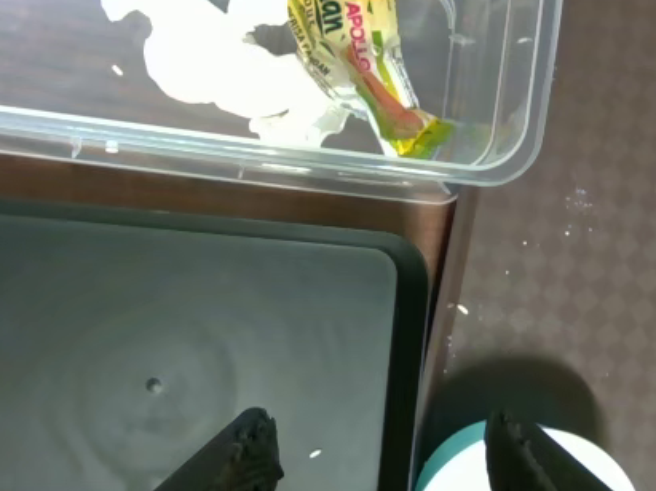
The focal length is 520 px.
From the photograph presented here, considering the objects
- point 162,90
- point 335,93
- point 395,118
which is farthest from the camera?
point 162,90

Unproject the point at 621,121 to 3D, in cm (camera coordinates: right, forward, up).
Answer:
(16.7, 28.0, 7.1)

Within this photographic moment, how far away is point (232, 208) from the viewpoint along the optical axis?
28.1 cm

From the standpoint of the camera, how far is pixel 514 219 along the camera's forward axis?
281 millimetres

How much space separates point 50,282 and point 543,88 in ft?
0.831

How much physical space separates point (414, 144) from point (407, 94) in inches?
1.36

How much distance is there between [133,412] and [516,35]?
0.258 m

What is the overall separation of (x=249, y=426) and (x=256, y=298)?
0.199 meters

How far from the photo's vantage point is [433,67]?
0.278 meters

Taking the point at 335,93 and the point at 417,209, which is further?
the point at 417,209

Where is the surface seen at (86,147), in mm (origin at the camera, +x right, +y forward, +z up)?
(-123, 279, 50)

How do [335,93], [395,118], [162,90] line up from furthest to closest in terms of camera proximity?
[162,90] > [395,118] > [335,93]

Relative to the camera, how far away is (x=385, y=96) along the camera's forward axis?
0.251 metres

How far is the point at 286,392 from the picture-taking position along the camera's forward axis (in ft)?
0.926

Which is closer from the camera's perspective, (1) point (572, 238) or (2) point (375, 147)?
(2) point (375, 147)

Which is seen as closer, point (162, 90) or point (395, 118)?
point (395, 118)

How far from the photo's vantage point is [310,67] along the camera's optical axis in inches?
8.85

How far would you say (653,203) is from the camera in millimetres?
282

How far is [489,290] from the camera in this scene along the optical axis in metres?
0.282

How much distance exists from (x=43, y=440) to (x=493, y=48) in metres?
0.314

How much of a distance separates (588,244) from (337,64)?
172 millimetres

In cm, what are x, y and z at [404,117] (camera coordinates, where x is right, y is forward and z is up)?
(3.8, 25.1, 6.3)

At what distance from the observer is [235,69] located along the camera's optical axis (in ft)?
0.816
